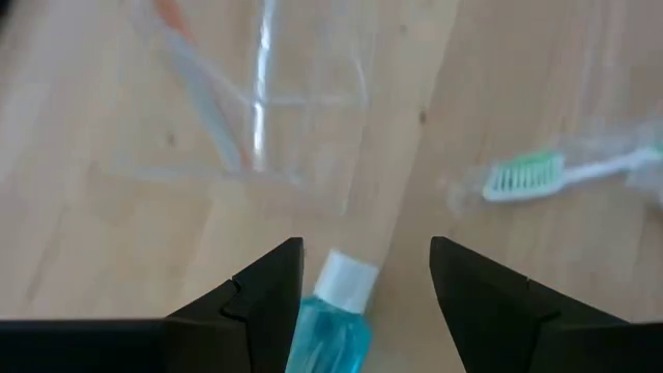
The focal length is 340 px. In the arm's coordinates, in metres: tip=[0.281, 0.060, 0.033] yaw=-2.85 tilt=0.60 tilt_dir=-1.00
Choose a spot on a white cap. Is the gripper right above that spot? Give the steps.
White cap: at (346, 282)
Spot straight below the gripper: (375, 253)
Gap right in the picture ≈ -0.013 m
Gap up in the picture ≈ -0.013 m
Picture right, in the arm's axes = (cos(yaw), sin(yaw)) = (cos(-2.85), sin(-2.85)) = (-0.958, -0.287)
Picture up, in the arm's axes = (-sin(yaw), cos(yaw)) = (0.287, -0.958)
Move = gap right × picture right + gap up × picture up = -0.013 × (-0.958, -0.287) + (-0.013) × (0.287, -0.958) = (0.009, 0.016) m
Target = tip + move = (0.281, 0.060) + (0.009, 0.016) = (0.290, 0.076) m
Distance to move = √(0.009² + 0.016²) = 0.018 m
Lined up (within 0.02 m)? 0.018 < 0.02, so yes
